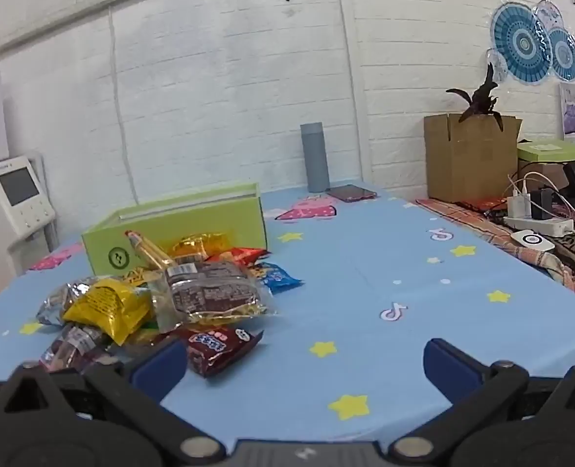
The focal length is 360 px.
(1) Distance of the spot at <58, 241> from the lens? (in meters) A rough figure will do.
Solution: 1.01 m
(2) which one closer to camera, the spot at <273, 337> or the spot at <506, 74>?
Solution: The spot at <273, 337>
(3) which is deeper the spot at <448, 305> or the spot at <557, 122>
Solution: The spot at <557, 122>
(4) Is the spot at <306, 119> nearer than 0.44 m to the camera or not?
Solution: Nope
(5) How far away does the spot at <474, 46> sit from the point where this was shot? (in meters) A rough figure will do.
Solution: 0.99 m
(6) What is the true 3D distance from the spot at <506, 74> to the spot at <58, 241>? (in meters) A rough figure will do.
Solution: 1.61 m
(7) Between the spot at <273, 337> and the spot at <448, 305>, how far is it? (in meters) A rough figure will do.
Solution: 0.18 m
